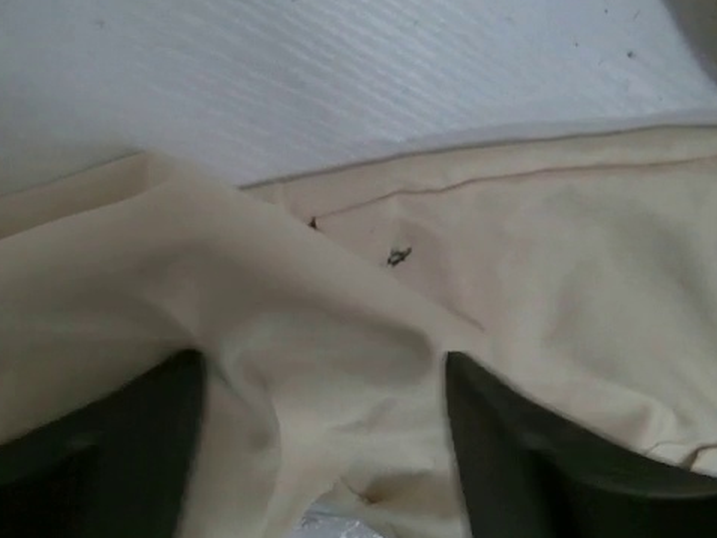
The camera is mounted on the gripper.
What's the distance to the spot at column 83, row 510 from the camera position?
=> 8.0 cm
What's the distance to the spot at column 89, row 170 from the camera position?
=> 13.9 cm
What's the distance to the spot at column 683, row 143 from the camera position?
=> 18.8 cm
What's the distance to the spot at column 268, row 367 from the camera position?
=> 15.1 cm
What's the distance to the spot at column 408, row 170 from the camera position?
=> 16.5 cm
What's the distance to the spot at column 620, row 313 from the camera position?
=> 23.2 cm
